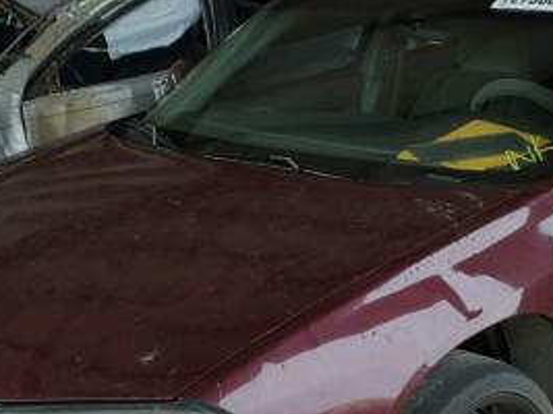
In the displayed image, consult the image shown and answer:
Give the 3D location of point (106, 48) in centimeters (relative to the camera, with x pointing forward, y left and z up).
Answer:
(539, 71, 66)

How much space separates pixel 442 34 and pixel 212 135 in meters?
0.69

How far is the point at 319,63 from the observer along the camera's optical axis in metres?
3.65

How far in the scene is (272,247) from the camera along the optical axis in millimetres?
2721

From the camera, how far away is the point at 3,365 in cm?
243

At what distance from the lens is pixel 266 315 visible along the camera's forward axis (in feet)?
8.05

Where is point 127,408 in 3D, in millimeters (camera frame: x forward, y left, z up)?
(2296, 266, -362)

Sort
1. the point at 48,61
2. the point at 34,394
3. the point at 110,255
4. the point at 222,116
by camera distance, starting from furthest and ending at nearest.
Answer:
the point at 48,61 > the point at 222,116 > the point at 110,255 > the point at 34,394

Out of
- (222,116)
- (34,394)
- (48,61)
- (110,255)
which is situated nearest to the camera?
(34,394)

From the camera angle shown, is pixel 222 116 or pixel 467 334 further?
pixel 222 116

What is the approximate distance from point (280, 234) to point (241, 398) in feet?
1.85

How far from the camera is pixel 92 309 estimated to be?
8.41 feet

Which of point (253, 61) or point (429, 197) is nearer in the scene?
point (429, 197)

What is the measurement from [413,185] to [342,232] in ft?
1.03

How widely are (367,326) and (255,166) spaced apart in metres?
0.83

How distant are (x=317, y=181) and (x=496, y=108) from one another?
54 cm

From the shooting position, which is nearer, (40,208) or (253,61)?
(40,208)

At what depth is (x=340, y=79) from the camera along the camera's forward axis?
11.7ft

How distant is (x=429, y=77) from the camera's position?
11.4ft

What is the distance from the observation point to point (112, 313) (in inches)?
99.9

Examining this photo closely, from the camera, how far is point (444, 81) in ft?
11.3

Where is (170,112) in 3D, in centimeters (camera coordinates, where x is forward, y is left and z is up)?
(374, 31, 27)

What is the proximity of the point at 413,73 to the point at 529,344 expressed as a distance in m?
0.91
